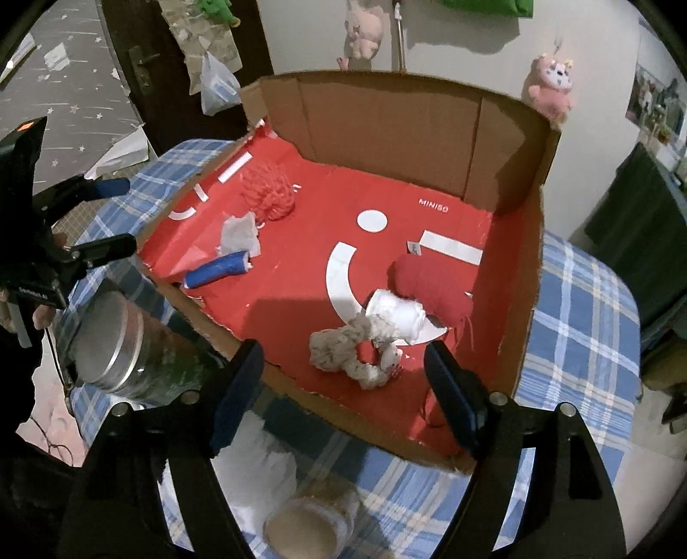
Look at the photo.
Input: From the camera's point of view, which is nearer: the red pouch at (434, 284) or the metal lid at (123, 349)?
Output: The closer one is the metal lid.
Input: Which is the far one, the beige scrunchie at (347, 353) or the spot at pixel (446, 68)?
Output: The spot at pixel (446, 68) is more distant.
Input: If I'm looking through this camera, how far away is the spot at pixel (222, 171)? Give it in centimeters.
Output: 30.2 cm or so.
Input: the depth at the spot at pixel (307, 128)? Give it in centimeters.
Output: It's about 31.4 cm away.
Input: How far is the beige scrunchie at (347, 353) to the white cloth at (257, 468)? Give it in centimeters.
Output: Around 11.9 cm.
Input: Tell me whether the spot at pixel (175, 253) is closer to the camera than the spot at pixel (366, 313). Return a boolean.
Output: false
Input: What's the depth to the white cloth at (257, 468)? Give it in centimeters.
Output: Roughly 15.7 cm.
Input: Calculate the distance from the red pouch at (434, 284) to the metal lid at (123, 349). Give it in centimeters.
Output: The distance is about 20.5 cm.
